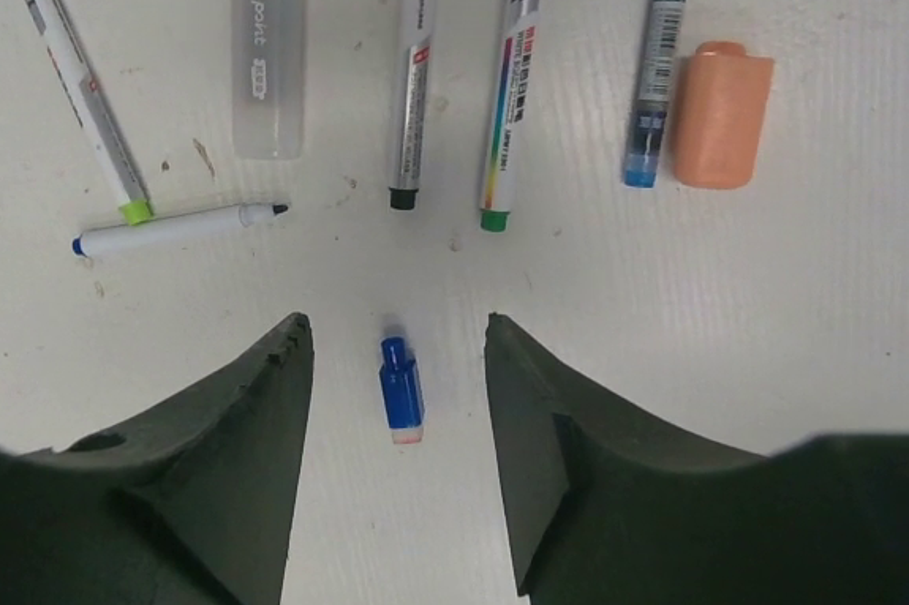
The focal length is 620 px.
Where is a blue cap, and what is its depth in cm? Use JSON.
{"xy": [400, 381], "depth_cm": 22.7}
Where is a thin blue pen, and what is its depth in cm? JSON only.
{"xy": [650, 109], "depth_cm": 19.5}
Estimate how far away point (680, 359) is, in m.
0.220
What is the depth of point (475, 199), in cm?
21.7
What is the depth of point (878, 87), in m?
0.190
